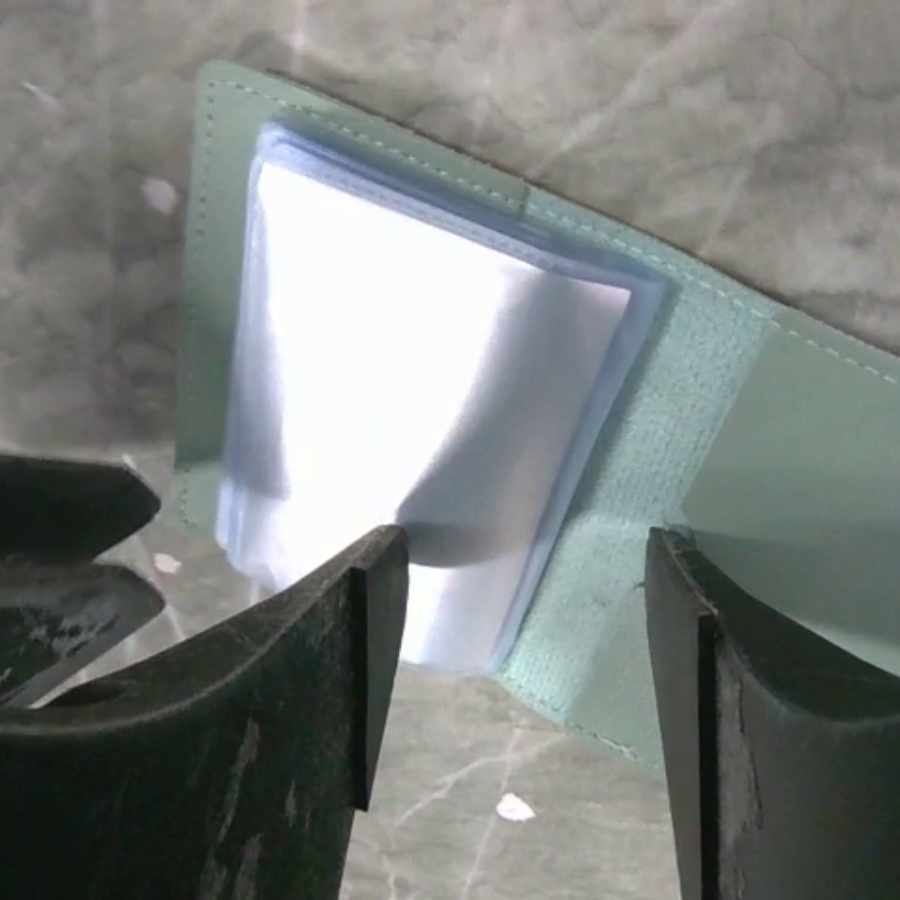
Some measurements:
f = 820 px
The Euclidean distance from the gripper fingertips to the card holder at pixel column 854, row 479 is 2.3 inches.
